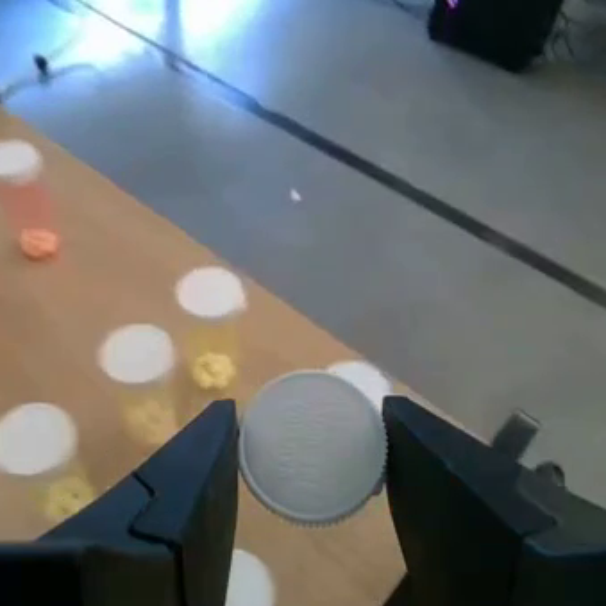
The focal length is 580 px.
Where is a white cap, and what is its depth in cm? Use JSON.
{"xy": [308, 447], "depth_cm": 9.7}
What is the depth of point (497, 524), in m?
0.063
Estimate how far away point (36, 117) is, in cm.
208.0
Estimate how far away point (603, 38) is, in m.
2.683
